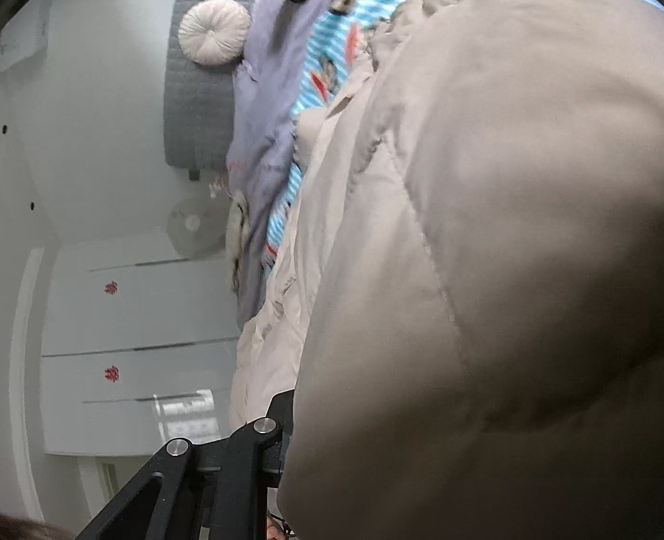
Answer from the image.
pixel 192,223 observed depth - 2.03 m
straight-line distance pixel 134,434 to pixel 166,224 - 1.56 m
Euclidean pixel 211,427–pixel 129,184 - 1.76 m
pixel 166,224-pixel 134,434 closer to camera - pixel 134,434
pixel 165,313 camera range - 1.88 m
